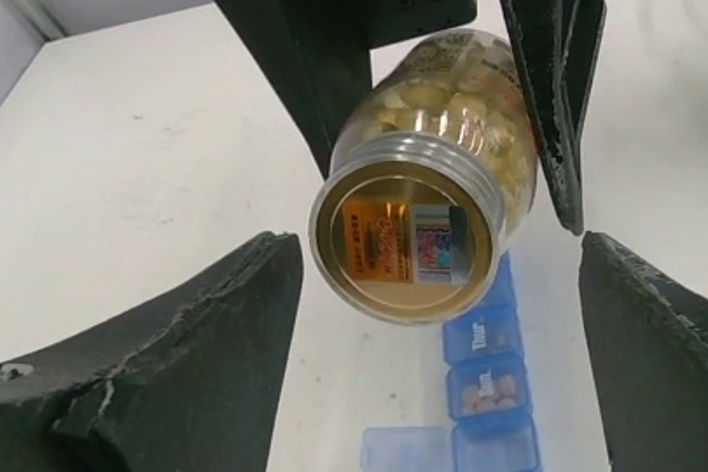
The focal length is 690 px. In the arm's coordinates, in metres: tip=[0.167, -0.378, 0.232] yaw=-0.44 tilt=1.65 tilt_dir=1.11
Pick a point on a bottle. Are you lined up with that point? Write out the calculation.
Bottle: pixel (422, 201)
Spot straight below the gripper: (436, 250)
Gap right in the image ≈ 0.002 m
Gap up in the image ≈ -0.002 m
Image right, in the arm's axes = (cos(yaw), sin(yaw)) = (cos(-0.44), sin(-0.44)) = (0.905, -0.426)
Image up, in the arm's axes = (-sin(yaw), cos(yaw)) = (0.426, 0.905)
Move = gap right × image right + gap up × image up = 0.002 × (0.905, -0.426) + (-0.002) × (0.426, 0.905) = (0.001, -0.003) m
Target = tip + move = (0.167, -0.378) + (0.001, -0.003) = (0.168, -0.381) m
Distance to move = √(0.001² + (-0.003)²) = 0.003 m
Lined up (within 0.02 m)? 0.003 < 0.02, so yes
